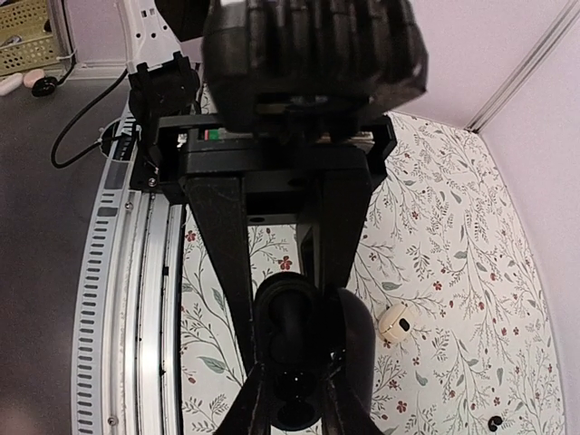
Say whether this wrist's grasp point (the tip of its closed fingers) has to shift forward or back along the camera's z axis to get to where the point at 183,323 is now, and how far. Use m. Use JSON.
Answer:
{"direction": "forward", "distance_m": 0.239}

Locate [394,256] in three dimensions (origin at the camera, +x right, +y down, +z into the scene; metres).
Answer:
(0.158, 0.063, 0.452)

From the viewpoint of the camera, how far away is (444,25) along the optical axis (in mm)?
504

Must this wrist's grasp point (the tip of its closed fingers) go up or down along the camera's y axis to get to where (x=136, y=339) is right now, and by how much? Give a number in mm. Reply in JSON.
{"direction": "down", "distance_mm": 91}

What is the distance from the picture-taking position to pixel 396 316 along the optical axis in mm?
378

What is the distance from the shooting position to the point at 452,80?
63.4 centimetres

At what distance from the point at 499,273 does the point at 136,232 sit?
2.046ft

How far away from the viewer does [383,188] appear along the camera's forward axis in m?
0.512

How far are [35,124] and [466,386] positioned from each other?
32.72 inches

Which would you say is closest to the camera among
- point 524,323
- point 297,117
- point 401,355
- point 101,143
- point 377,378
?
point 297,117

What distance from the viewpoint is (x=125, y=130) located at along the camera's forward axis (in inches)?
17.25

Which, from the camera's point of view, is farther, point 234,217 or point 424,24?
point 424,24

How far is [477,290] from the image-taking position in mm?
462

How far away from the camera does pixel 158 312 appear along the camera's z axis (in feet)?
1.082

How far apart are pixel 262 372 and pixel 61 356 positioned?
1.120 feet

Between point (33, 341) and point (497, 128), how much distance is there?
1.040 metres

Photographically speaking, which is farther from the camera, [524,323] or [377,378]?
[524,323]

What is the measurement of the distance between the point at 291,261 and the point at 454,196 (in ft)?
1.225

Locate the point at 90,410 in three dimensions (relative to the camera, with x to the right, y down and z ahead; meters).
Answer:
(-0.227, 0.220, 0.248)

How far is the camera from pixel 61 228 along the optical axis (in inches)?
13.27

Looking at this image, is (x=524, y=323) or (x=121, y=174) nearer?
(x=121, y=174)

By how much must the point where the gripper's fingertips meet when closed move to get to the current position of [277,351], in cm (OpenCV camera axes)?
(-0.6, -0.6, 0.6)

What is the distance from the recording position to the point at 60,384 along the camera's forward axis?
0.824 ft

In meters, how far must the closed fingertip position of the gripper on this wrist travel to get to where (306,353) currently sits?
0.008

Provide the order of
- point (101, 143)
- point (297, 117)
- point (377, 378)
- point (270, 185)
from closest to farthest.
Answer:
point (297, 117) → point (270, 185) → point (377, 378) → point (101, 143)

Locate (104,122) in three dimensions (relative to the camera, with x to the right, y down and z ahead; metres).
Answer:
(-0.310, -0.155, 0.434)

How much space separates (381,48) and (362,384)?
92mm
